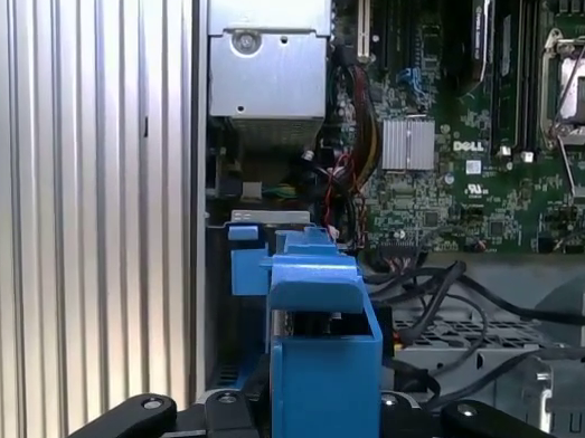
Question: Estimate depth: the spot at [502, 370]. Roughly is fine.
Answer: That's 29 cm.

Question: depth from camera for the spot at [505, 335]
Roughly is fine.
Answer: It's roughly 36 cm from the lens.

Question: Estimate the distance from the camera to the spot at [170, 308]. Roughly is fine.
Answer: That's 40 cm.

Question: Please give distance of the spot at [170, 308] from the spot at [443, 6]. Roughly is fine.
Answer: 36 cm

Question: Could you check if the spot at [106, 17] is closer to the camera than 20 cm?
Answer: No

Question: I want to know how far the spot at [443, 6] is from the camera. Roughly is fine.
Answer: Estimated at 39 cm.

